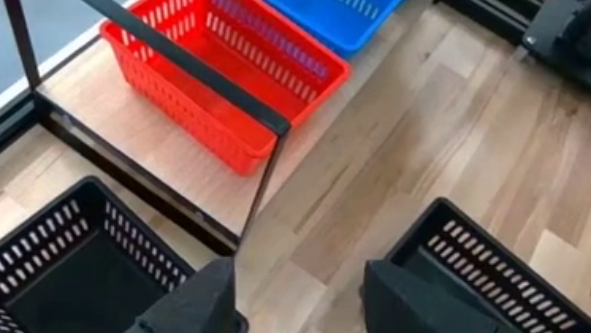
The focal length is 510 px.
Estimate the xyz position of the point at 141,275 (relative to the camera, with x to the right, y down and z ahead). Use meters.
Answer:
(-0.117, 0.083, 0.380)

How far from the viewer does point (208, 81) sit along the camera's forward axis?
0.845 feet

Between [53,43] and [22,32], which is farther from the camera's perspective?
[53,43]

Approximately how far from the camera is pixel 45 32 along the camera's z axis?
1643mm

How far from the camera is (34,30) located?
163.6cm

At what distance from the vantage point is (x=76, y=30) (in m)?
1.675

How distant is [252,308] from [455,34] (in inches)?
15.75

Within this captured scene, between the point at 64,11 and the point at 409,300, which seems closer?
the point at 409,300

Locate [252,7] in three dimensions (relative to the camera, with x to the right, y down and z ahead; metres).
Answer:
(-0.035, -0.126, 0.415)

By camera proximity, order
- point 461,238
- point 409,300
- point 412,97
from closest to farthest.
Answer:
point 409,300 → point 461,238 → point 412,97

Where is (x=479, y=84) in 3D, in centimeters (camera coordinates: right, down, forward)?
(19.7, -8.7, 57.2)

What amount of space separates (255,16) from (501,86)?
30.3cm

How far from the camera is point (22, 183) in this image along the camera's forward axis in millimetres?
400

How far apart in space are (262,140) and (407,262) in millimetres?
166

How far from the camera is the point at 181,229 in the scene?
411 millimetres

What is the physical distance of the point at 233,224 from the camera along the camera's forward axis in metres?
0.372

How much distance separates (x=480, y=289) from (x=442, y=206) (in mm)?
81

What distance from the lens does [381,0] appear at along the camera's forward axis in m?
0.481

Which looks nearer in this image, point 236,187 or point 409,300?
point 409,300

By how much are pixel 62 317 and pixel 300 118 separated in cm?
22.2

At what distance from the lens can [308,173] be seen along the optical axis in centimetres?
46.4

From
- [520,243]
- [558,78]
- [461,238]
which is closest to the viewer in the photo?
[461,238]

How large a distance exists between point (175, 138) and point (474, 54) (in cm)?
36.8
